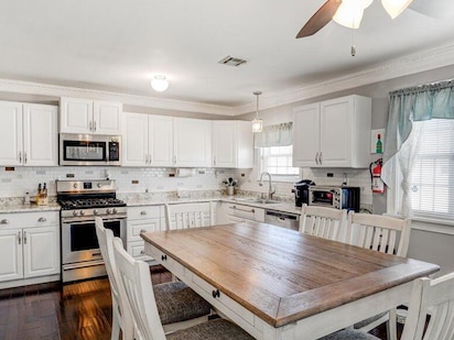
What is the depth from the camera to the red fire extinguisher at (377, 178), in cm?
342.0
